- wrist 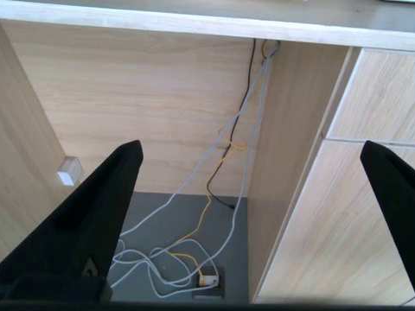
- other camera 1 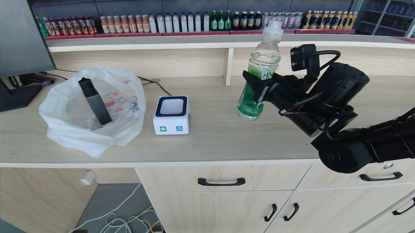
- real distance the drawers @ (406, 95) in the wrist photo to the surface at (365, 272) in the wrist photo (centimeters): 49.8
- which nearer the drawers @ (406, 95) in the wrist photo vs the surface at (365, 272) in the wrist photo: drawers @ (406, 95) in the wrist photo
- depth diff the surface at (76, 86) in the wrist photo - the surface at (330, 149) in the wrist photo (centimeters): 58.7
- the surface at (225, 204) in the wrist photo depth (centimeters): 123.8
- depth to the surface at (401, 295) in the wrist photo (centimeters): 71.2
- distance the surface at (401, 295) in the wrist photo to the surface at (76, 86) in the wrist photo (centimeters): 112.3
